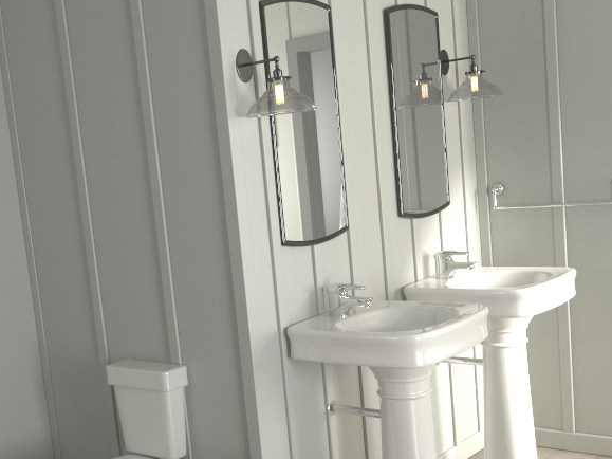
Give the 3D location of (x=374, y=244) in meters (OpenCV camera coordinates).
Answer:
(0.27, 0.06, 3.83)

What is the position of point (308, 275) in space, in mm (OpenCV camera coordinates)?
(6, 169, 3461)

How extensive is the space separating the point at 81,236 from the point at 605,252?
88.8 inches

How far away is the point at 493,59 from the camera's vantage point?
4463mm

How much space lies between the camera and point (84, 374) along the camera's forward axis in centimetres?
372

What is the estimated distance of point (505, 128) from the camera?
447 centimetres

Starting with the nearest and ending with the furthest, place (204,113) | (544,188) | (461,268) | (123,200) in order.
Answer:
1. (204,113)
2. (123,200)
3. (461,268)
4. (544,188)

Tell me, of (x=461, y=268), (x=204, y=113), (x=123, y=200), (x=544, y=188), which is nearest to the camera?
(x=204, y=113)

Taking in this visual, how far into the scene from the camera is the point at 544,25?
169 inches

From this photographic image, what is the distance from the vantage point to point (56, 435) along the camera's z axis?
12.7 ft

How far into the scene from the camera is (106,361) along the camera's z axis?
3617 millimetres

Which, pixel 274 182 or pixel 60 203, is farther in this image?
pixel 60 203

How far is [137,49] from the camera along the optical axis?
3.29 metres

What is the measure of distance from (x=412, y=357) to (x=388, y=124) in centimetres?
122

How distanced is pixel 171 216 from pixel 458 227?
5.22 feet

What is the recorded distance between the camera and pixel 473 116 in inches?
179

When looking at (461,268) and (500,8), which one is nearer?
(461,268)

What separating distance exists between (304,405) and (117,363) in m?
0.72

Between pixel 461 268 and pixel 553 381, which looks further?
pixel 553 381

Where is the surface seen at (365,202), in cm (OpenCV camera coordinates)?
(23, -10, 378)

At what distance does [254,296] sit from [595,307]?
6.04 feet

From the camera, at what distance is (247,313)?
10.4 ft

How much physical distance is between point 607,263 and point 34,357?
8.22 feet
